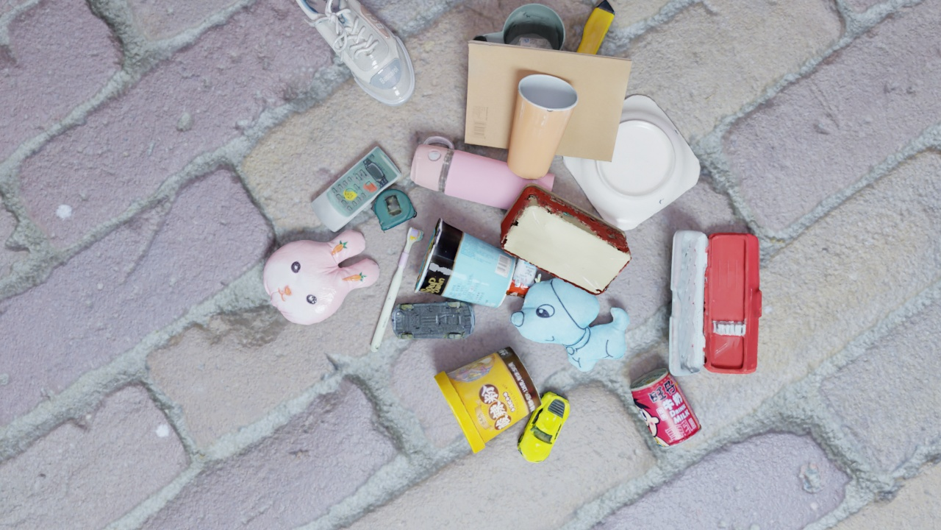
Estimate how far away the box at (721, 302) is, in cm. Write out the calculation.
Opposite edges: (714, 233), (714, 372)
True size parallel to the image plane ≈ 19.5 cm
Size in the image = 372 - 233 = 139 px
Focal length ≈ 670 px
Depth = focal length · true size / size in the image = 670 · 19.5 / 139 = 94.0 cm
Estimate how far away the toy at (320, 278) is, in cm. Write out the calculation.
Opposite edges: (265, 292), (366, 242)
True size parallel to the image plane ≈ 16.1 cm
Size in the image = √((366 - 265)² + (292 - 242)²) = 113 px
Depth = focal length · true size / size in the image = 670 · 16.1 / 113 = 95.5 cm
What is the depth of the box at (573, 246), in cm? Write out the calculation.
Opposite edges: (507, 211), (620, 272)
True size parallel to the image plane ≈ 17.3 cm
Size in the image = √((620 - 507)² + (272 - 211)²) = 128 px
Depth = focal length · true size / size in the image = 670 · 17.3 / 128 = 90.6 cm
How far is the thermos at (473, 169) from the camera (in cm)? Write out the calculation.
Opposite edges: (418, 145), (549, 190)
True size parallel to the image plane ≈ 19.8 cm
Size in the image = √((549 - 418)² + (190 - 145)²) = 139 px
Depth = focal length · true size / size in the image = 670 · 19.8 / 139 = 95.4 cm
